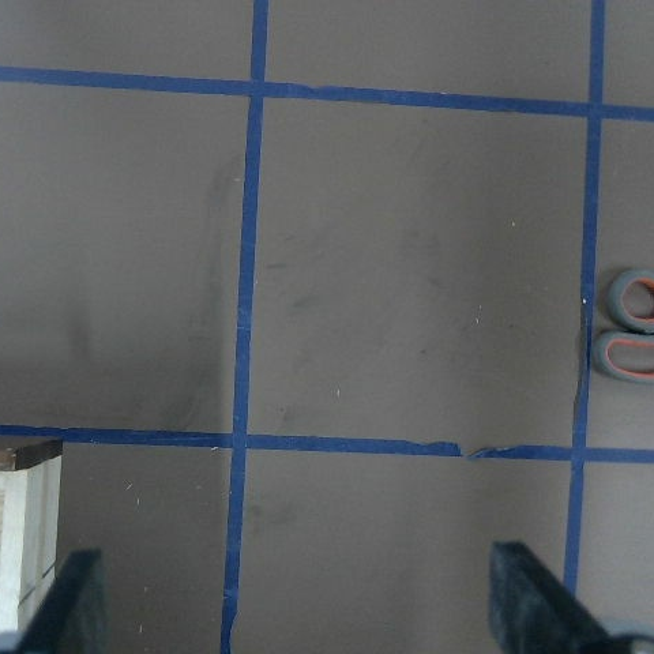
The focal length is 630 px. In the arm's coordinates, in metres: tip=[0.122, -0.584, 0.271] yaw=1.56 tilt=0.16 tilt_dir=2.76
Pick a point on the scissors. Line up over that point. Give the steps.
Scissors: at (649, 330)
Spot straight below the gripper: (243, 432)
Gap right in the image ≈ 0.281 m
Gap up in the image ≈ 0.064 m
Image right, in the arm's axes = (cos(yaw), sin(yaw)) = (cos(1.56), sin(1.56)) = (0.011, 1.000)
Image up, in the arm's axes = (-sin(yaw), cos(yaw)) = (-1.000, 0.011)
Move = gap right × image right + gap up × image up = 0.281 × (0.011, 1.000) + 0.064 × (-1.000, 0.011) = (-0.061, 0.282) m
New position = tip + move = (0.122, -0.584) + (-0.061, 0.282) = (0.061, -0.302) m
Length of the move = √((-0.061)² + 0.282²) = 0.289 m
Lined up already (within 0.02 m)? 0.289 ≥ 0.02, so no
